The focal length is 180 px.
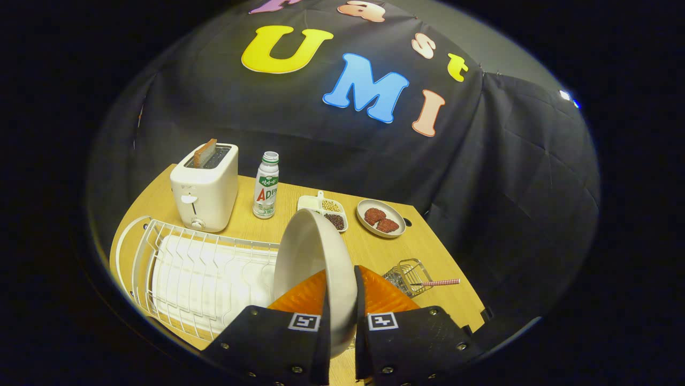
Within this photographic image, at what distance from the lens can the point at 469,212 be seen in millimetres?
866

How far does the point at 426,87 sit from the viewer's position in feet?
2.189

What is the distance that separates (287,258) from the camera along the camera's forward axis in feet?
0.730

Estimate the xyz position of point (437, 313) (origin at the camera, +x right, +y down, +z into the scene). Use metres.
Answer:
(0.046, 0.066, 0.061)

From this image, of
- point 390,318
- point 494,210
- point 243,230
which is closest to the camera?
point 390,318

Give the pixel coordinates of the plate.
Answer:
[313, 257]

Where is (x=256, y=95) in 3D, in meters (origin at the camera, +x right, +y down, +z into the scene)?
(-0.327, -0.430, 0.459)

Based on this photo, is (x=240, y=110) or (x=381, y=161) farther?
(x=381, y=161)

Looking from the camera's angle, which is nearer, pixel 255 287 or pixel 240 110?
pixel 255 287

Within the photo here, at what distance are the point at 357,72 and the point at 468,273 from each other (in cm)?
132.3

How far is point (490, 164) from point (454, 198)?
0.345 metres

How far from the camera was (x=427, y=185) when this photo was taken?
1.035 metres

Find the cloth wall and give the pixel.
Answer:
(508,177)

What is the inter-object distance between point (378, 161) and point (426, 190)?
0.445 metres

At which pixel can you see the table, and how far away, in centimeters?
[374,252], 46.8 centimeters

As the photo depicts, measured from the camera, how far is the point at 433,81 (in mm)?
653

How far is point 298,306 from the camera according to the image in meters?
0.081

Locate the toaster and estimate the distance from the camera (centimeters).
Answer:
[205,187], 25.1 centimeters

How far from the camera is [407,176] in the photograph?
3.117ft

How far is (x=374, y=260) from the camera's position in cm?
44.0

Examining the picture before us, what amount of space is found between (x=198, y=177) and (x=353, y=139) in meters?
0.627
